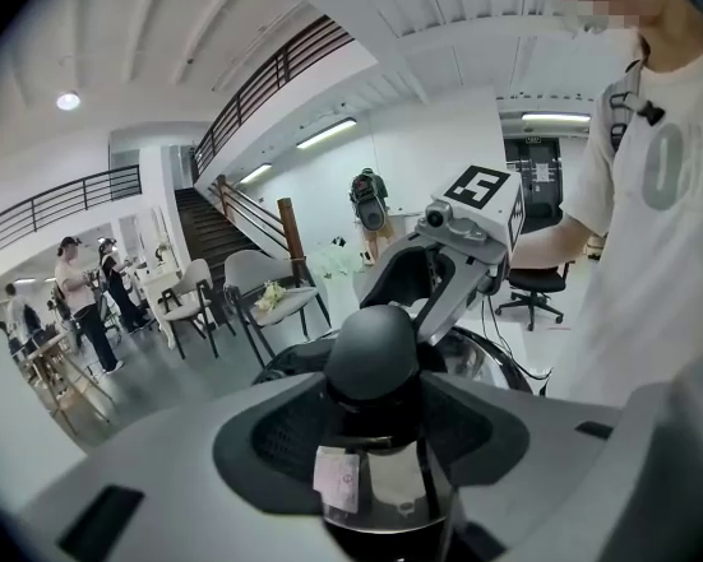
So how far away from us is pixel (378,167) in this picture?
approx. 294 centimetres
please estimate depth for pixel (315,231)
approx. 415 centimetres
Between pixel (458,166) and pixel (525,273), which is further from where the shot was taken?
pixel (458,166)
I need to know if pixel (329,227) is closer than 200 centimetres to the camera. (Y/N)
N
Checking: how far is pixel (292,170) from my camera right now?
approx. 381 centimetres
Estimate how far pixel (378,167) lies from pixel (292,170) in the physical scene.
approx. 200 centimetres
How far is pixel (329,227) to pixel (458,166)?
approx. 262 centimetres
